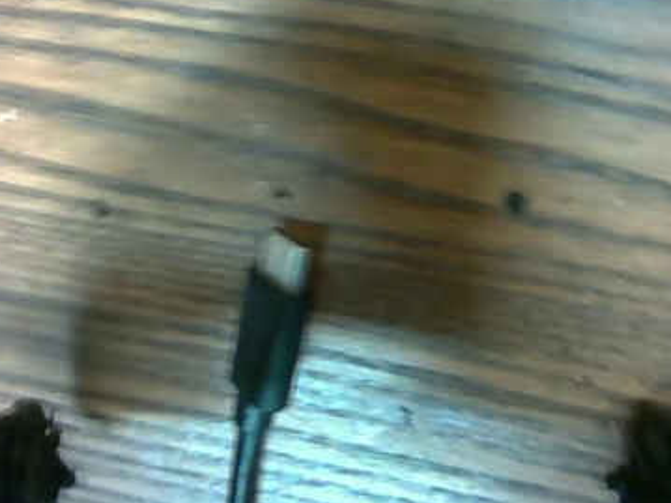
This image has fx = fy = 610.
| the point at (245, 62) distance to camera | 89 mm |
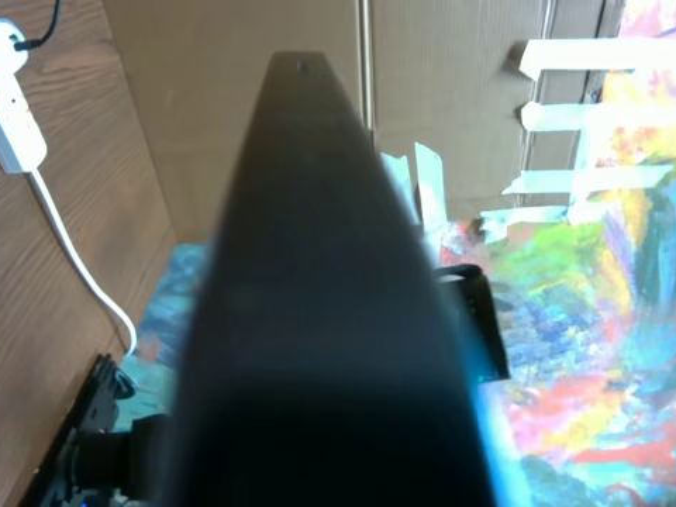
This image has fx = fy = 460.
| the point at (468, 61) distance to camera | 826 mm |
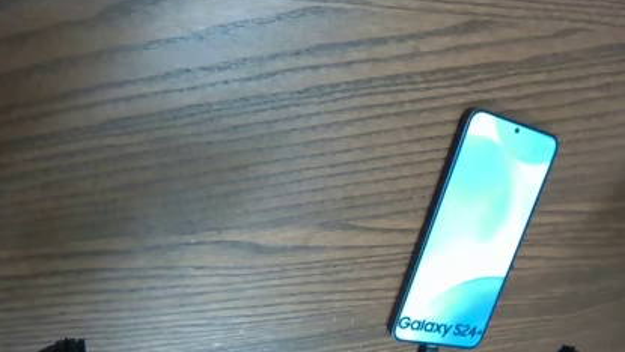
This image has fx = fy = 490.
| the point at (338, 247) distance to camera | 294 mm |
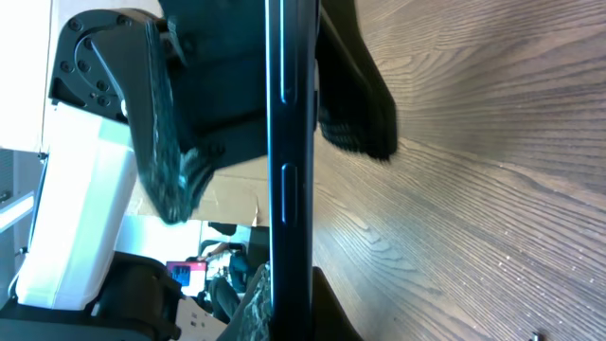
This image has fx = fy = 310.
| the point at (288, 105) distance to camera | 55 mm |
